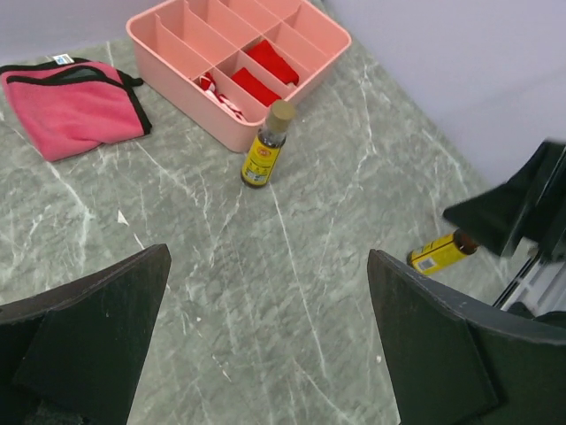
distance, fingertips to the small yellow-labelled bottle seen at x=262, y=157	31.3 centimetres
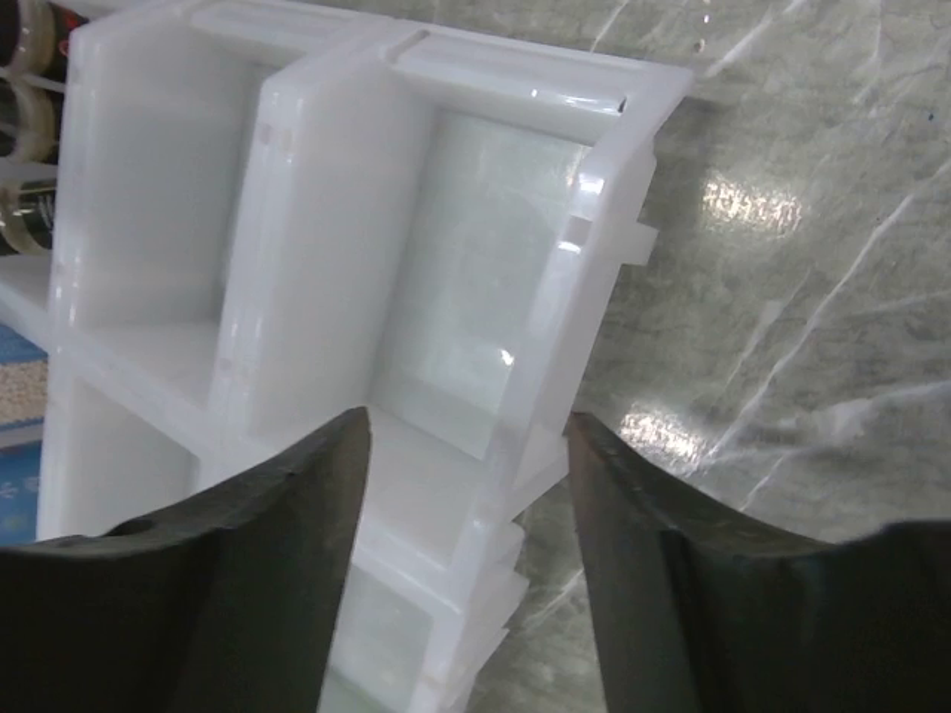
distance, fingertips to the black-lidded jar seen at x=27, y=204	29.5 centimetres
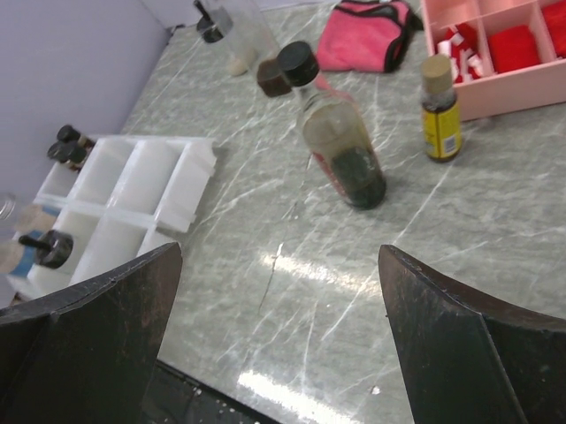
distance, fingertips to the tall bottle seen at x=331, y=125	20.7 centimetres
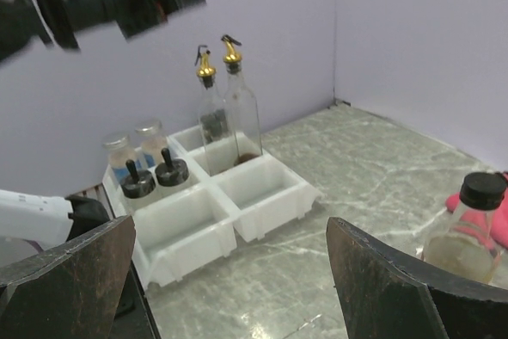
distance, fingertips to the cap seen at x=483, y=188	24.9 centimetres
